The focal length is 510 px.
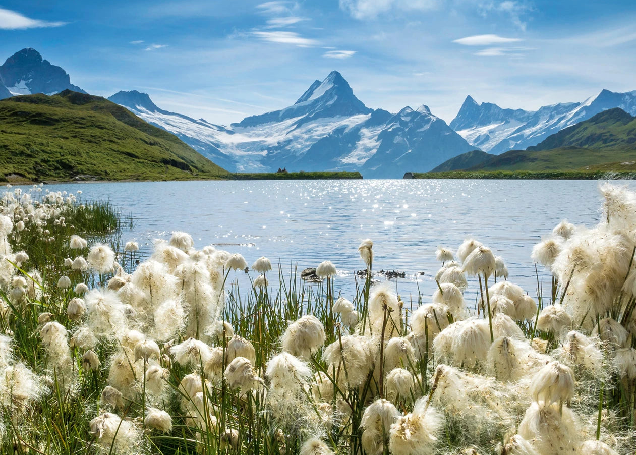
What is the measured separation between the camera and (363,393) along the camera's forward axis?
2.81 m

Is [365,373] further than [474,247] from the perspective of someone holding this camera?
No

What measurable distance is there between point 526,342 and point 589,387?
0.36 metres

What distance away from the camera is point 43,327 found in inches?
138

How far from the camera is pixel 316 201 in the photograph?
6328 centimetres

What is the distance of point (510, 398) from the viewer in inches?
89.1

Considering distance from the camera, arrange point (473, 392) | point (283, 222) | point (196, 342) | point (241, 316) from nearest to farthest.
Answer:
1. point (473, 392)
2. point (196, 342)
3. point (241, 316)
4. point (283, 222)

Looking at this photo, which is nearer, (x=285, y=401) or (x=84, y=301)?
(x=285, y=401)

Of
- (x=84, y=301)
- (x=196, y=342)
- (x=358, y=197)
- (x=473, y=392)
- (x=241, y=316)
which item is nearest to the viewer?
(x=473, y=392)

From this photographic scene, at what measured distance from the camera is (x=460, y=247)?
3.76 metres

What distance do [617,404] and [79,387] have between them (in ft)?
13.0

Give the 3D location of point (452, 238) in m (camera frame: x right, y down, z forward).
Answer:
(6.33, 0.52, 24.16)

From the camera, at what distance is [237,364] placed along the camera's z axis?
2.57m

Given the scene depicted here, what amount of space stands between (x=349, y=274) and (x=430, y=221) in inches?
774

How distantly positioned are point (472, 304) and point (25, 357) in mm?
8802

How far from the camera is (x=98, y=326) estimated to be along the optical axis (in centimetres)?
363

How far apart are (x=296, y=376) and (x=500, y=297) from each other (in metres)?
1.62

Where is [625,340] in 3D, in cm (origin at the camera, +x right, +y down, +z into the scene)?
(150, 55, 250)

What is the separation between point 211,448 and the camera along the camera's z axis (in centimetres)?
283

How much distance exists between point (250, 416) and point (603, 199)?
7.74 ft

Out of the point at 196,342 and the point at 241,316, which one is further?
the point at 241,316

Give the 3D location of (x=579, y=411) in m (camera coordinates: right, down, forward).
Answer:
(1.20, 0.84, 2.34)

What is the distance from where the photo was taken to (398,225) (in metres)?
32.3
